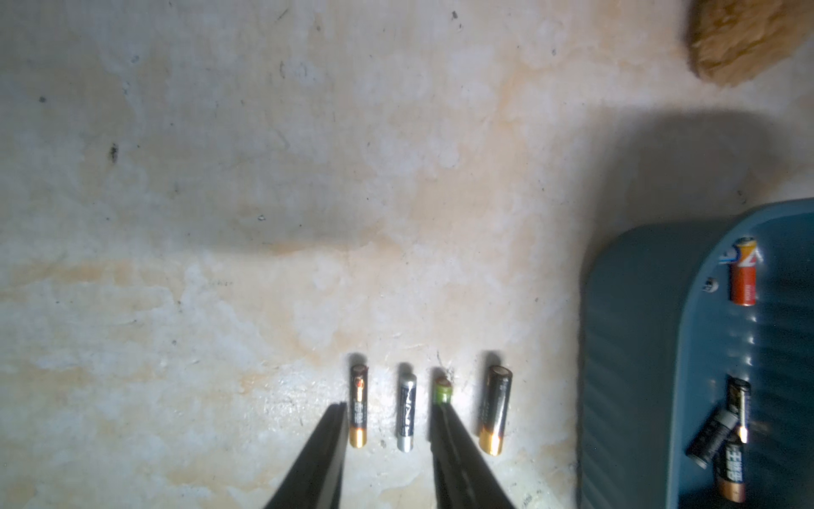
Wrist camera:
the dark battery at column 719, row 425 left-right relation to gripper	Right.
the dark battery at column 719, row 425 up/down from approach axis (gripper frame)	Down 4.4 in.
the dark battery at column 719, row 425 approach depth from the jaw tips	2.8 in.
